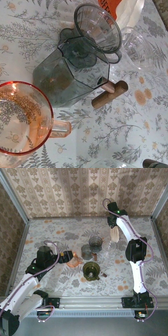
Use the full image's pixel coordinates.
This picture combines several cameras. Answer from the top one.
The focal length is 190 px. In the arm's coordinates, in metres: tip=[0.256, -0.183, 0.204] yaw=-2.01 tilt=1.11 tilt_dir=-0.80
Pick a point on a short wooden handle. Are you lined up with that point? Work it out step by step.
Short wooden handle: at (109, 94)
Where the gripper would land, going straight down: (13, 157)
Error right in the picture ~ 0.145 m
Error up in the picture ~ 0.102 m
Picture right, in the arm's axes = (cos(yaw), sin(yaw)) = (cos(-2.01), sin(-2.01)) = (-0.425, -0.905)
Picture up, in the arm's axes = (-sin(yaw), cos(yaw)) = (0.905, -0.425)
Move = error right * picture right + error up * picture up = 0.145 * (-0.425, -0.905) + 0.102 * (0.905, -0.425) = (0.031, -0.175) m
Goal = tip + move = (0.256, -0.183) + (0.031, -0.175) = (0.287, -0.358) m
Length of the move = sqrt(0.031**2 + (-0.175)**2) = 0.178 m
Lined up (within 0.02 m)? 0.178 >= 0.02, so no
